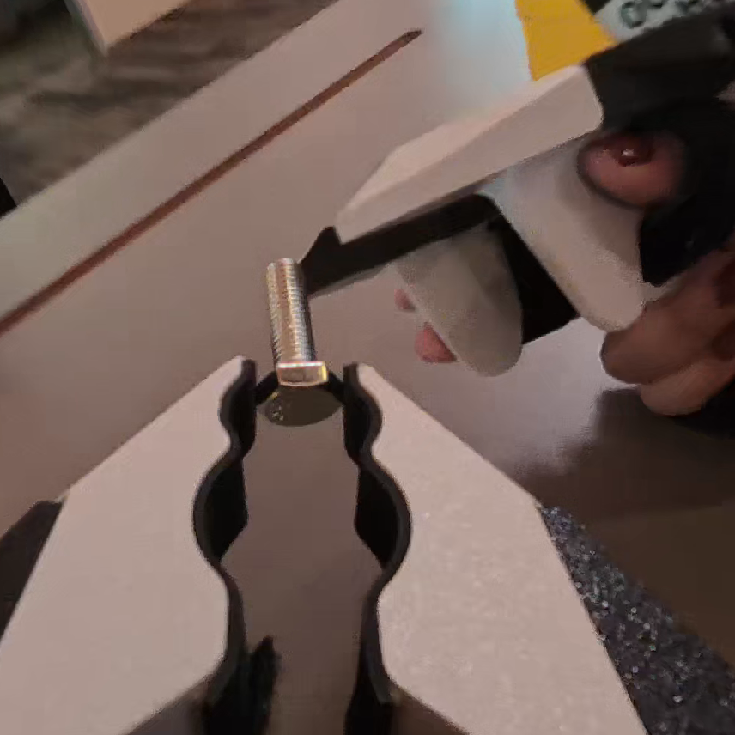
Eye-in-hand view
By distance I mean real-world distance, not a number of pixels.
Euclidean distance point column 44, row 614 to point column 464, row 288: 6.4 inches
point column 238, row 262 / point column 185, row 577 distance: 13.8 inches
which farther point column 44, row 614 vs point column 164, row 86: Point column 164, row 86
